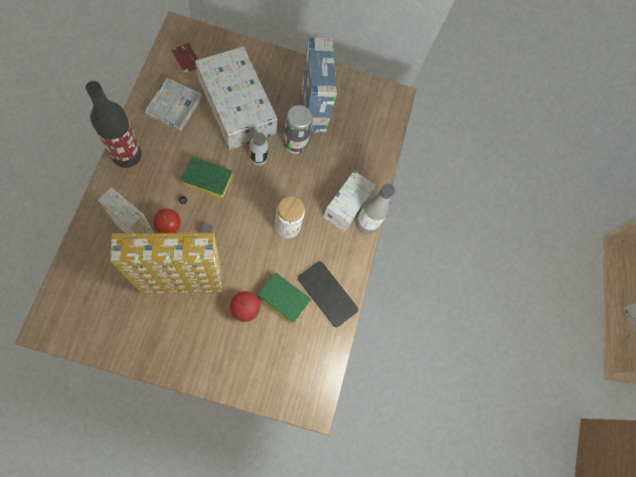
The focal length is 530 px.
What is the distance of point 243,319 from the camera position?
1.22 m

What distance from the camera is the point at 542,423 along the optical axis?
6.174ft

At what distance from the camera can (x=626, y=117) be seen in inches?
91.83

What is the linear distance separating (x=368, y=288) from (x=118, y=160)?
3.326 ft

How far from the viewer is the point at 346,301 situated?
1.30 m

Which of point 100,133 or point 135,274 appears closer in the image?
point 135,274

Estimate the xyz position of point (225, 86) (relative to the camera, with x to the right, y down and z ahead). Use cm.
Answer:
(-23.8, -38.8, 135.3)

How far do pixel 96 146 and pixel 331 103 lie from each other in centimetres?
111.2

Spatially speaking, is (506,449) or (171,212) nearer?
(171,212)

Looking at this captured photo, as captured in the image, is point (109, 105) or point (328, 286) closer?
point (109, 105)

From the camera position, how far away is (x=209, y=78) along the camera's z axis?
1355mm

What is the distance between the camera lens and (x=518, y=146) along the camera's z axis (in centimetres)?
222.0

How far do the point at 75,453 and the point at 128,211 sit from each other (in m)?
0.99

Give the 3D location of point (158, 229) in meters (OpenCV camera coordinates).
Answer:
(-0.380, -0.023, 1.258)

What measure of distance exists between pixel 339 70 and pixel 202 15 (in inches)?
21.14

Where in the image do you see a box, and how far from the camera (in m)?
(349, 201), 1.305 m

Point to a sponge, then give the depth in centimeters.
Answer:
(207, 177), 133.0 centimeters

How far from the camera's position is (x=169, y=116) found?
139.6 cm

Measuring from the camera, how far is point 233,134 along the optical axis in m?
1.32
